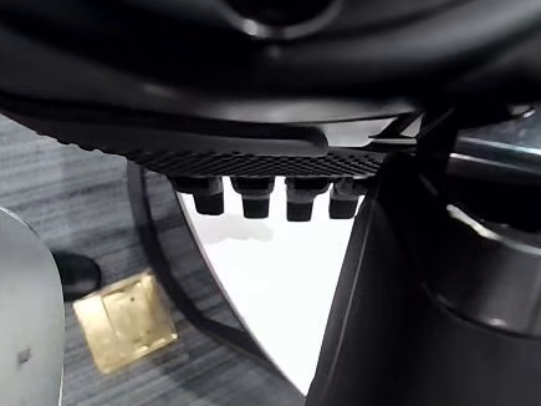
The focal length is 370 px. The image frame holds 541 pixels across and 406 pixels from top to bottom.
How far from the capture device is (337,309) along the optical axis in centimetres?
6.7

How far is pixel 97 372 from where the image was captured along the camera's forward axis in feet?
1.812

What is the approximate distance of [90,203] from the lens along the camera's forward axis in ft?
1.939

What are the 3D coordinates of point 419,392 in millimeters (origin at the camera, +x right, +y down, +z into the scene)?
(20, 26, 46)

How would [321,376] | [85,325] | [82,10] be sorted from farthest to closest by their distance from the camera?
[85,325] → [321,376] → [82,10]

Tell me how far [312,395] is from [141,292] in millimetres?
579

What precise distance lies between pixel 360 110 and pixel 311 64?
0.010 m

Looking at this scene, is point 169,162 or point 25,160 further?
point 25,160

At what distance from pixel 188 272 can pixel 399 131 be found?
60.1 centimetres

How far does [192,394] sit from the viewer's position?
58.8 centimetres

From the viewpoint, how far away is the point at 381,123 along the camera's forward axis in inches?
2.34

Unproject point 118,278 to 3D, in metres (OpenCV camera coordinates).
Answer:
(-0.241, 0.122, 0.588)

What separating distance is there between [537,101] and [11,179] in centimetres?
66.0

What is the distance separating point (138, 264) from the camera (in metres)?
0.602

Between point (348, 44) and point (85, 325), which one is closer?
point (348, 44)

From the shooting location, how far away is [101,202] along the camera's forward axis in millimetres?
597

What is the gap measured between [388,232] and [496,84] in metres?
0.024

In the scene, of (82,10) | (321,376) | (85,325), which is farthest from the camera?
(85,325)

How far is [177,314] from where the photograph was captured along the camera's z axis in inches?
23.88

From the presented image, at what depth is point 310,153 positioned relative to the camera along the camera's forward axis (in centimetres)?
7.0

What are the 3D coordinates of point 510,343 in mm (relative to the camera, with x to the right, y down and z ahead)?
(28, 16, 41)

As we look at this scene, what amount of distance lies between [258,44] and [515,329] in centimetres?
4.7

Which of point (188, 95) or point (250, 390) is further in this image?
point (250, 390)
